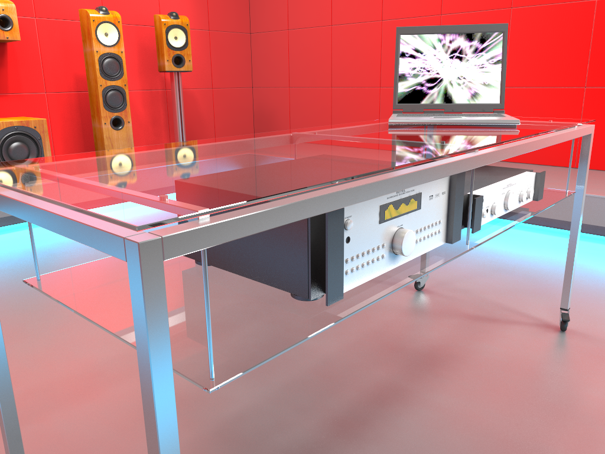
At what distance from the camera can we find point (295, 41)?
4675 millimetres

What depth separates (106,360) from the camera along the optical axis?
160cm

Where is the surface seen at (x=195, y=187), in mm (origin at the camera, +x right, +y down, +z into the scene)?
(-132, -49, 647)

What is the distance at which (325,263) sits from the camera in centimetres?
75

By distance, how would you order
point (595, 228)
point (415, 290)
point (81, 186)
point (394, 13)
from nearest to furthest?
point (81, 186) → point (415, 290) → point (595, 228) → point (394, 13)

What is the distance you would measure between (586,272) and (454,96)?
115 cm

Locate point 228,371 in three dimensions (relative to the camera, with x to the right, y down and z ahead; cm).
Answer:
(-9, 17, 63)

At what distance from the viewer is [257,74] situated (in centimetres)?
508

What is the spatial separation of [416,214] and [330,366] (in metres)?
0.75

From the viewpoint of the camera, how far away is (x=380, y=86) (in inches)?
165

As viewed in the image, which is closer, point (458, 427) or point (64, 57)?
point (458, 427)

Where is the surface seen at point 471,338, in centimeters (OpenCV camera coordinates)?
(55, 36, 170)

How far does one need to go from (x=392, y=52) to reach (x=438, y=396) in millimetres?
3231

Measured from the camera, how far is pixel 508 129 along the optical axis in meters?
1.31

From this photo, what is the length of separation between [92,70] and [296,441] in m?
3.10

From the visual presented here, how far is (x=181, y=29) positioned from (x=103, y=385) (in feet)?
9.93

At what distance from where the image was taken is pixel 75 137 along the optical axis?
12.9 feet

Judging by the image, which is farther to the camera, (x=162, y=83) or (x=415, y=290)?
(x=162, y=83)

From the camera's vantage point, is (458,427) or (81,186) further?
(458,427)

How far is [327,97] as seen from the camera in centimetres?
457

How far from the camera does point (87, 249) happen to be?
8.73 ft

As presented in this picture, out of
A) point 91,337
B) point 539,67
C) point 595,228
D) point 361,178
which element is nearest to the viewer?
point 361,178

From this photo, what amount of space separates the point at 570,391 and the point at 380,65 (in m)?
3.24
